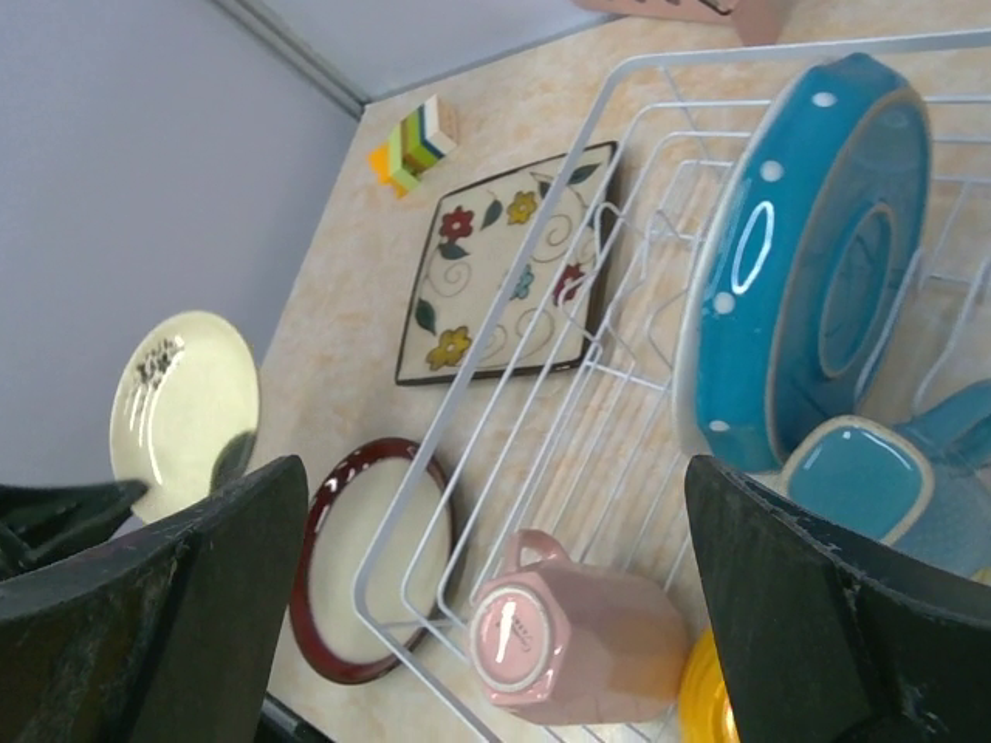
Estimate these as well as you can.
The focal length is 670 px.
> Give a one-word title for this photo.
Dishware
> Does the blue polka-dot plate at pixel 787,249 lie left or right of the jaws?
Right.
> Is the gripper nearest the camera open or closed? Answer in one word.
open
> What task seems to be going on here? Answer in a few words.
arranging dishes in a rack
